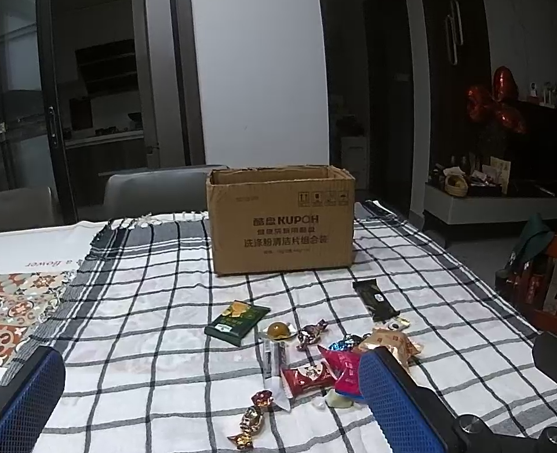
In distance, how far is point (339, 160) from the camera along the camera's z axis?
375.3 cm

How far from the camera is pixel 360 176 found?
382.4 cm

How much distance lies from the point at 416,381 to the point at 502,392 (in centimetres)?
11.1

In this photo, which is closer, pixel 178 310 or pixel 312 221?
pixel 178 310

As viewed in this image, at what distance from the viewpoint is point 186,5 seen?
135.2 centimetres

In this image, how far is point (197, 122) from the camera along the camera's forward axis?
1546 millimetres

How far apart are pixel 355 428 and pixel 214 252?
0.352 metres

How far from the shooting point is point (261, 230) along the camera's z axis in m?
0.556

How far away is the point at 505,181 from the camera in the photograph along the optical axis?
7.906ft

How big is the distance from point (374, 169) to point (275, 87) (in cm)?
240.1

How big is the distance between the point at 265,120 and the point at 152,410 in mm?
1455

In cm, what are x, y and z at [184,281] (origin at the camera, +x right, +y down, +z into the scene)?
(-15.1, 8.9, 55.8)

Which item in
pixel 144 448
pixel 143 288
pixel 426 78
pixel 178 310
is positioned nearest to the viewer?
pixel 144 448

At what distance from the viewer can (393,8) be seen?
105.76 inches

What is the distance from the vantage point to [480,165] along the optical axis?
2584mm

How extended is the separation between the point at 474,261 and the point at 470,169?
2.598 feet

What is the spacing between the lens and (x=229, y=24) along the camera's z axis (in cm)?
141.7

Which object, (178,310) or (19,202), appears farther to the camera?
(19,202)

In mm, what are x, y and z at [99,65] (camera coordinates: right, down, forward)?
(-1811, -1759, 3173)

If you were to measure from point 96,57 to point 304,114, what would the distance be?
2800mm

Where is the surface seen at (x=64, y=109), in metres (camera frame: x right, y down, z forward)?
(-2.332, -1.368, 3.329)

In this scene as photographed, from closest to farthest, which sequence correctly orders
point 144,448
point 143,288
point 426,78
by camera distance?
point 144,448 → point 143,288 → point 426,78

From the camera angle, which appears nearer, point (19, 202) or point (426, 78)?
point (19, 202)
